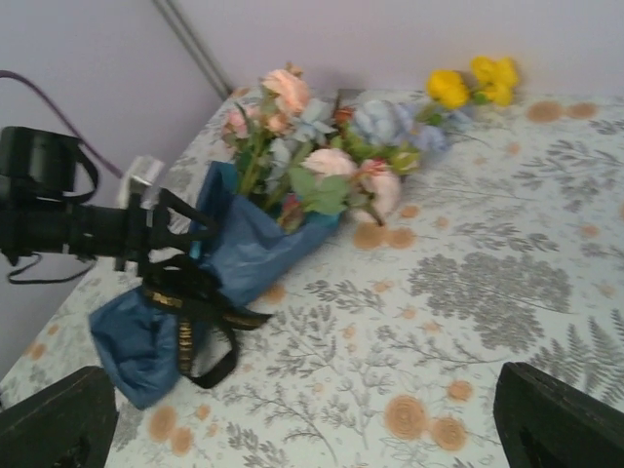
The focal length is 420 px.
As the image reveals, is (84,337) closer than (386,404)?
No

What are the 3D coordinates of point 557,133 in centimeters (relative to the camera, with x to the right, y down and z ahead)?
(29.1, -12.0, 50.2)

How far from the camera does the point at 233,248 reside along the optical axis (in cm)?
50.7

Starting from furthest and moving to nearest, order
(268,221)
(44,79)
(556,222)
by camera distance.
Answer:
1. (44,79)
2. (268,221)
3. (556,222)

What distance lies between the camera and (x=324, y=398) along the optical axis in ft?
1.419

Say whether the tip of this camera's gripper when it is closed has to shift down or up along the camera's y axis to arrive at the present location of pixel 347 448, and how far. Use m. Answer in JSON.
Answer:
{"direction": "down", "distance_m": 0.169}

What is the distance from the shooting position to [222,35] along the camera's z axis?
777 mm

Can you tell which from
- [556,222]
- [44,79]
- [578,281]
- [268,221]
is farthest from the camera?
[44,79]

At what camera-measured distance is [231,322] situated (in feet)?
1.679

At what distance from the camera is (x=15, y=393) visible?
630 millimetres

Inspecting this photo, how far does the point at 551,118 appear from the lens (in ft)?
1.700

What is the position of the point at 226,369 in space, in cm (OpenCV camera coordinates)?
(-10.2, 16.1, 49.6)

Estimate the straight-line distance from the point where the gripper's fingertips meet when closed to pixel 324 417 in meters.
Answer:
0.360

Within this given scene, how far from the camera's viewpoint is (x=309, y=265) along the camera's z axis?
539 mm

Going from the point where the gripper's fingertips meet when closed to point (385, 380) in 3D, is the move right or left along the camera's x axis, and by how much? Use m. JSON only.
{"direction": "right", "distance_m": 0.074}

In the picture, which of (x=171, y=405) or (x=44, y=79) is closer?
(x=171, y=405)

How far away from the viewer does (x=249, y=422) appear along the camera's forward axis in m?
0.449

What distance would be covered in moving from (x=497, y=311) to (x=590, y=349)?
0.262ft

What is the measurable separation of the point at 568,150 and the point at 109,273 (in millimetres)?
696

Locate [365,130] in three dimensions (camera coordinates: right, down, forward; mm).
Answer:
(65, -127, 516)

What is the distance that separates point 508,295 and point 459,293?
46 millimetres

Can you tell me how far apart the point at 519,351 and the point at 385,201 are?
0.714 feet

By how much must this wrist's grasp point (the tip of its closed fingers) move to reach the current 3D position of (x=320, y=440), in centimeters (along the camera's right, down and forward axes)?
(0.8, 16.9, 31.5)

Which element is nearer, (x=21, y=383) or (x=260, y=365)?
(x=260, y=365)

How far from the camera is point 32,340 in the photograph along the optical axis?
723 millimetres

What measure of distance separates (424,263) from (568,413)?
1.355 ft

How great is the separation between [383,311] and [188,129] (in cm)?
60.5
